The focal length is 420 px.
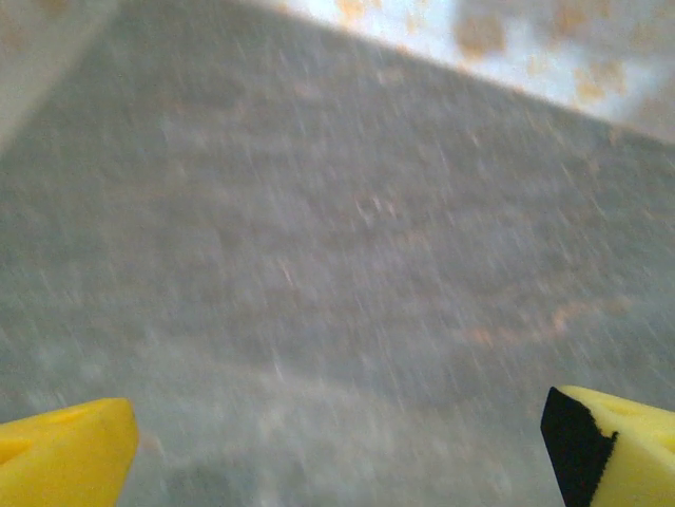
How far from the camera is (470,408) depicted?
0.938ft

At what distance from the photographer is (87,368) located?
247mm

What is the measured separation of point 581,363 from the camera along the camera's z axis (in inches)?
12.66

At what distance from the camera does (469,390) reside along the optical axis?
0.292 metres

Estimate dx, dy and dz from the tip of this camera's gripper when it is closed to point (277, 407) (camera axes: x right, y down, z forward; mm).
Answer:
(-35, 61, 166)

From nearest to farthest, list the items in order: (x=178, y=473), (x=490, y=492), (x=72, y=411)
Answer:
(x=72, y=411) < (x=178, y=473) < (x=490, y=492)

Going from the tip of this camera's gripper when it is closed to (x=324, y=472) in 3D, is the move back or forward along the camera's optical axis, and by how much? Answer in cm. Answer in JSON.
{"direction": "forward", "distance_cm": 15.4}

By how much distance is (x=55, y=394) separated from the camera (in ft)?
0.777

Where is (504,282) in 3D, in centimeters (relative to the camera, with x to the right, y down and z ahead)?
(14.3, 2.3, 34.3)

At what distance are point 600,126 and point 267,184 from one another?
403 millimetres

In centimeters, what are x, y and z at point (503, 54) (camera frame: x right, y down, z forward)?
(18.8, -21.9, 45.1)

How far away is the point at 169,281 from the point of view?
283 mm

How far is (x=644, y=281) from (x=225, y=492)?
15.44 inches

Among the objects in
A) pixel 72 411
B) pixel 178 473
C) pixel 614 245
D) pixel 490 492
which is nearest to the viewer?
pixel 72 411

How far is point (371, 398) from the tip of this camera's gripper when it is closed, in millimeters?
193

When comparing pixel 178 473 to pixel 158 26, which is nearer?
pixel 178 473

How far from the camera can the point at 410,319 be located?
1.011 feet

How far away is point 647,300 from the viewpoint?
1.205ft

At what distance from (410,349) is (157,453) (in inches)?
6.85

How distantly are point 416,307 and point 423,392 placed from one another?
0.202 feet

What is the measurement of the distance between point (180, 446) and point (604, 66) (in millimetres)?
531

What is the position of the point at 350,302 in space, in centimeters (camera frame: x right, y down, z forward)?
(1.3, 3.5, 30.4)

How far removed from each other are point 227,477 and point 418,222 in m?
0.236

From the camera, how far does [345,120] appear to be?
1.286 ft

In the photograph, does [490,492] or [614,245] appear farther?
[614,245]

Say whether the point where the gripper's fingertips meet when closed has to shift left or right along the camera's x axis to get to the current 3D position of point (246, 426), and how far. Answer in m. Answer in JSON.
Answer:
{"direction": "left", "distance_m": 0.053}
